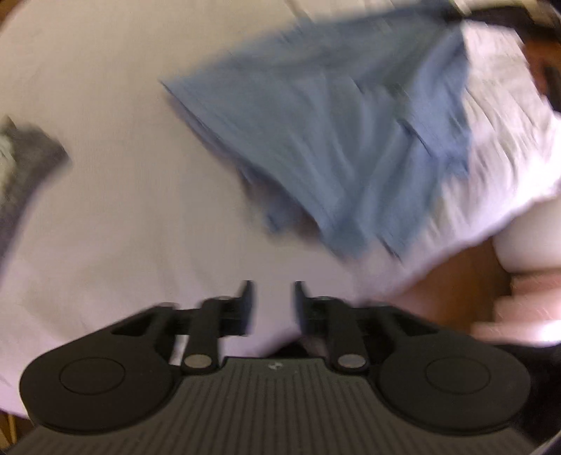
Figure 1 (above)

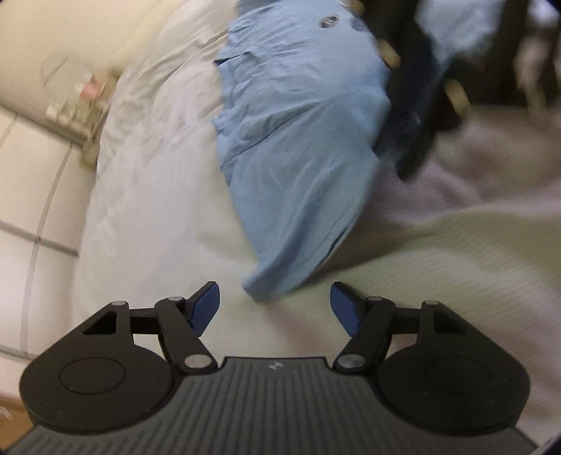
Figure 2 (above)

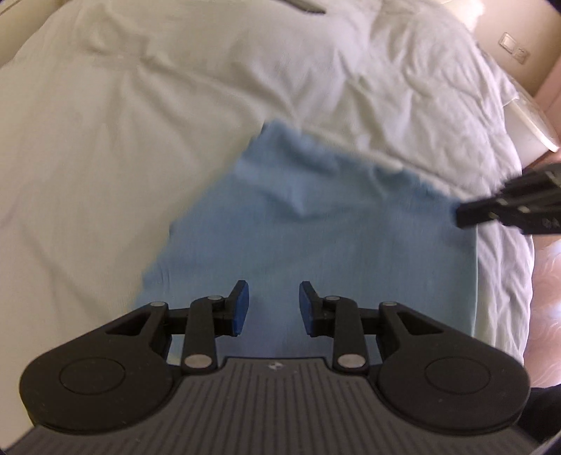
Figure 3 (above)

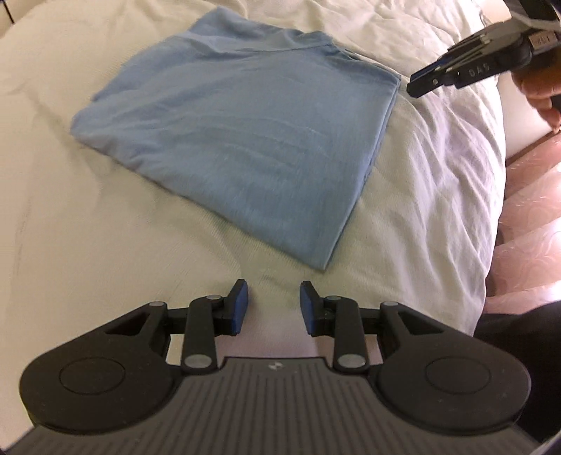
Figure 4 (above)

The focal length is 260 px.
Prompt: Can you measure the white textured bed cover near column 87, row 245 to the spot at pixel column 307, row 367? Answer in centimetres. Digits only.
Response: 18.2

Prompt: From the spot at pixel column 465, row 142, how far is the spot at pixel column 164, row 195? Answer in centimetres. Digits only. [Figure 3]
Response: 41.7

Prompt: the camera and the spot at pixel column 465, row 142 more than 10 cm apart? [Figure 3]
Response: Yep.

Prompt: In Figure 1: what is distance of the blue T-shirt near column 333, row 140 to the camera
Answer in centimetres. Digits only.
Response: 24.5

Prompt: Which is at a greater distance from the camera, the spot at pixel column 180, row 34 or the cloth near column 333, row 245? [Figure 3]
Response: spot at pixel column 180, row 34

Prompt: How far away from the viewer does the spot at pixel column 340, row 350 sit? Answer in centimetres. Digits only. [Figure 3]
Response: 6.4

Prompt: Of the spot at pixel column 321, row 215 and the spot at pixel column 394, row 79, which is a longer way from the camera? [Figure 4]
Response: spot at pixel column 394, row 79

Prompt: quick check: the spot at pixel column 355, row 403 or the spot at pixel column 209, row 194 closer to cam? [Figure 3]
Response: spot at pixel column 355, row 403

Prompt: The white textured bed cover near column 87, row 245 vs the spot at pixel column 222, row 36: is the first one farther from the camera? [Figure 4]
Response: Nope.

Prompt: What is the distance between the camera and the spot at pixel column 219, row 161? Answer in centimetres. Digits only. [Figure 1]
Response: 22.6

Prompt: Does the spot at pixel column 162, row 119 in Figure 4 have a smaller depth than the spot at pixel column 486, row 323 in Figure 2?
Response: Nope.

